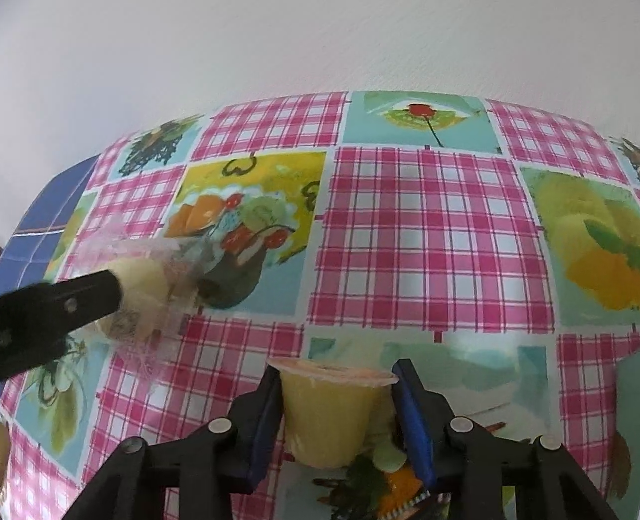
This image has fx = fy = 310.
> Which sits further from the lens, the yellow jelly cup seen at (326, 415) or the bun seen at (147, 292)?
bun
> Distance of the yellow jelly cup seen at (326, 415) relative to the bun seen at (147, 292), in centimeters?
10.3
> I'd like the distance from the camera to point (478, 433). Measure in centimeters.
6.5
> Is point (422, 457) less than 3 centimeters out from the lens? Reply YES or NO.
NO
